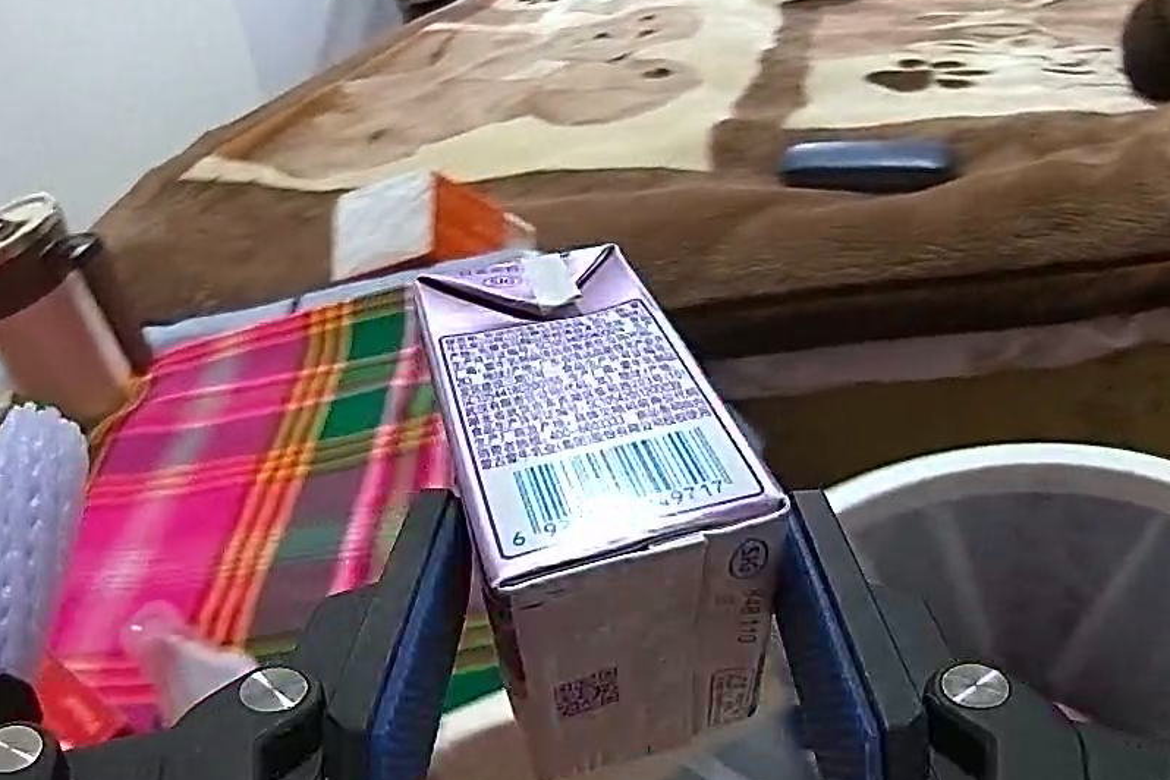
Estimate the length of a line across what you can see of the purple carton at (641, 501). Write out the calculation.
Physical span ≈ 3.6 cm
Edge pixels: (471, 538), (772, 473)
Span in pixels = √((772 − 471)² + (538 − 473)²) = 308 px
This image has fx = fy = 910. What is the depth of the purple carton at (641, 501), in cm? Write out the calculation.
Distance from the camera = focal length × physical span ÷ span in pixels = 910 × 3.6 ÷ 308 = 10.6 cm
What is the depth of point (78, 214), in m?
1.557
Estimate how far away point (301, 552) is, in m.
0.352
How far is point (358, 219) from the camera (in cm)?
60.9
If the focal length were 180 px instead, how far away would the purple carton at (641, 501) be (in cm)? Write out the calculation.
Distance from the camera = focal length × physical span ÷ span in pixels = 180 × 3.6 ÷ 308 = 2.1 cm
